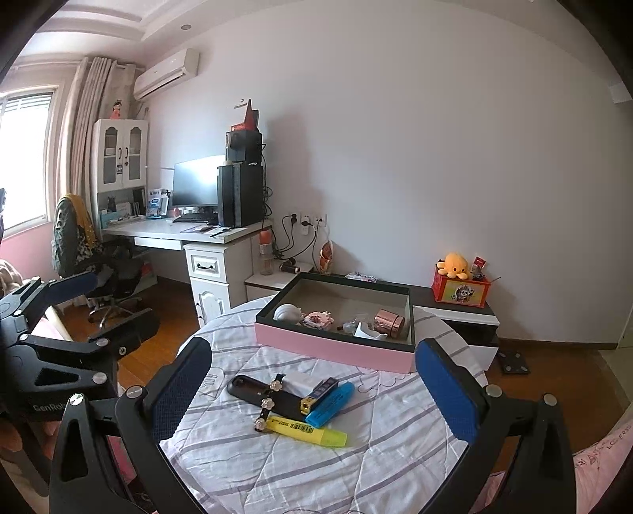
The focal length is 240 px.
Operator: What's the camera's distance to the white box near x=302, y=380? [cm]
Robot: ~32.3 centimetres
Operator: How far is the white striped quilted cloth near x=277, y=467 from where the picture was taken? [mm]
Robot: ~206 millimetres
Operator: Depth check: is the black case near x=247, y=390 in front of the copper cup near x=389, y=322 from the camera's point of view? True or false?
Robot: true
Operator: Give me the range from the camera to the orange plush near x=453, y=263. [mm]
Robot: ~1165 millimetres
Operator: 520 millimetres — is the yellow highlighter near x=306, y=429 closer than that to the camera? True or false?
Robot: true
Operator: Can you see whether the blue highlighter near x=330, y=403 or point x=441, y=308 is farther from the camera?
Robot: point x=441, y=308
